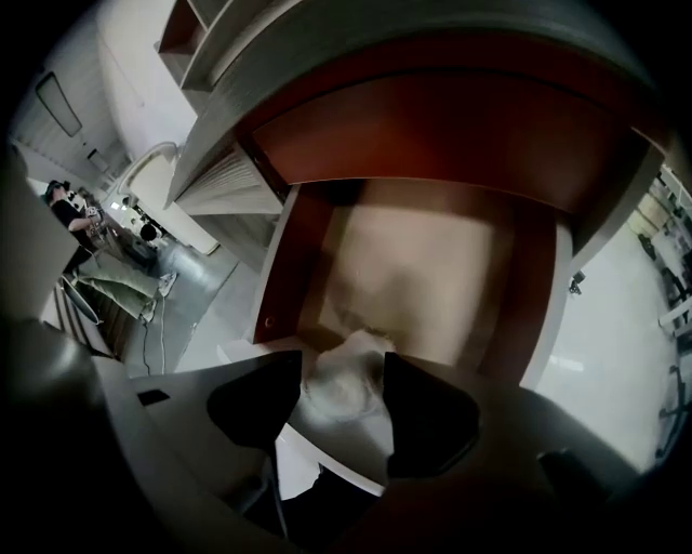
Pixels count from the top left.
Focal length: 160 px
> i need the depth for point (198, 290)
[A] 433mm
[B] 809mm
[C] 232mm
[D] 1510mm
B
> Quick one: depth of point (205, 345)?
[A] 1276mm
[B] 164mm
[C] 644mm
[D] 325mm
C
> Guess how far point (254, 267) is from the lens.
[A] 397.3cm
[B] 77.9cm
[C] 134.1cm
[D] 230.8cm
B
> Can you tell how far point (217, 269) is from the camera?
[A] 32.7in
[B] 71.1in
A
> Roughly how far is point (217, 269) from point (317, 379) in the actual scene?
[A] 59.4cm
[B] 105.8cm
B
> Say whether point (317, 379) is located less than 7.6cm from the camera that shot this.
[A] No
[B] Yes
A
